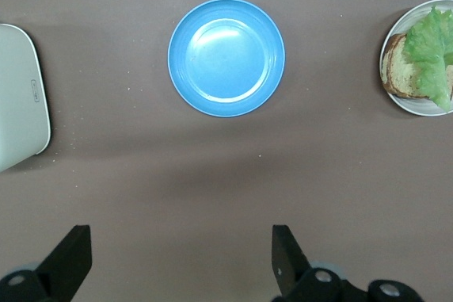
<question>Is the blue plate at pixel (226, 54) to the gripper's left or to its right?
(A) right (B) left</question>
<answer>A</answer>
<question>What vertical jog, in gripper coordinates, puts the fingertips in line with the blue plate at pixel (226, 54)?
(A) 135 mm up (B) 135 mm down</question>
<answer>A</answer>
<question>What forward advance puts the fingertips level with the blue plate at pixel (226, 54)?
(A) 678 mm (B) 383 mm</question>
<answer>B</answer>
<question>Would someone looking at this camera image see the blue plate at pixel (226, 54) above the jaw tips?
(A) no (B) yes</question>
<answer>B</answer>
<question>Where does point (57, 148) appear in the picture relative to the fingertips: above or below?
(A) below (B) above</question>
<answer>B</answer>
